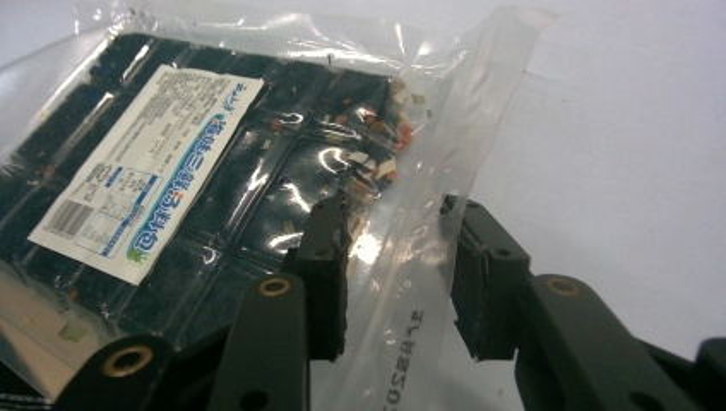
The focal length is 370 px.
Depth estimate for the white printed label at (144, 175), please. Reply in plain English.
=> 147 millimeters or so.
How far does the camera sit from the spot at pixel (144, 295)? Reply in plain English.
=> About 124 millimeters.
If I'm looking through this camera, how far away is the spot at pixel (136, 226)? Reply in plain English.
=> Estimated at 137 millimeters.
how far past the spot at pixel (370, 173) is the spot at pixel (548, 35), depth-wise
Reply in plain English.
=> Depth difference is 34 millimeters.
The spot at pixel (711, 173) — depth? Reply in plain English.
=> Its depth is about 129 millimeters.
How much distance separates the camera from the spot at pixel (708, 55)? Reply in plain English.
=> Looks like 150 millimeters.
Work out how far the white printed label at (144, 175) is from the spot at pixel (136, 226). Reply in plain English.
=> It's about 22 millimeters.
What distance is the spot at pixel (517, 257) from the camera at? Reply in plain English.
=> About 73 millimeters.
